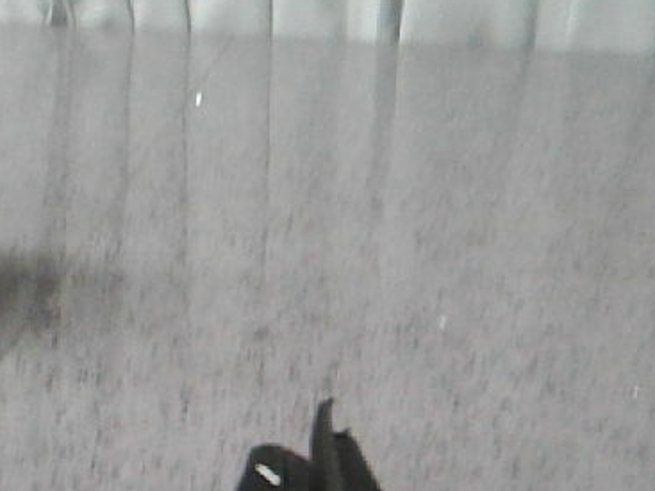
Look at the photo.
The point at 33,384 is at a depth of 28 cm.
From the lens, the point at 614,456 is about 26 cm away.
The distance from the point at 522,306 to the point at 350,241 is 8 cm.
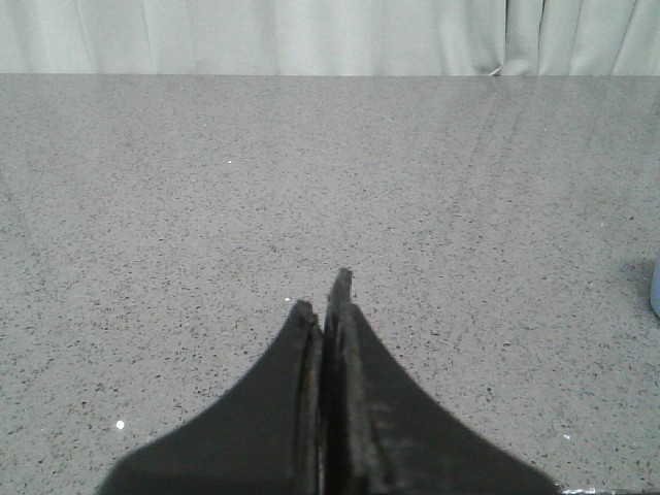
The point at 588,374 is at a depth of 32 cm.
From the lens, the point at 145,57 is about 75 cm away.
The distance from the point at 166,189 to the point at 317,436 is 44 cm.
